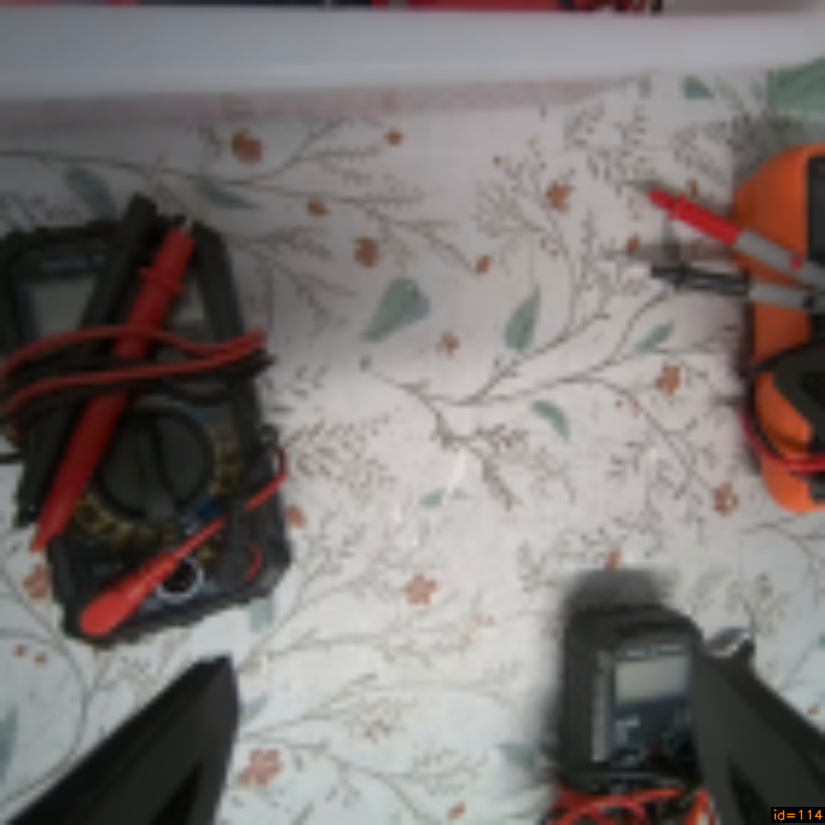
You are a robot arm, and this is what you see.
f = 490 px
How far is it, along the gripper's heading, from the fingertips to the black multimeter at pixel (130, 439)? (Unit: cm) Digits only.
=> 6.5
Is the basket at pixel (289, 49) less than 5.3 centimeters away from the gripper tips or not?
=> No
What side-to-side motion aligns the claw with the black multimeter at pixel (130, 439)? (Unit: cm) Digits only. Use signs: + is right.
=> -9.9
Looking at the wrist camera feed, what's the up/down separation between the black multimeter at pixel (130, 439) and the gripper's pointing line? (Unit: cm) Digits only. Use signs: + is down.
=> -1.3
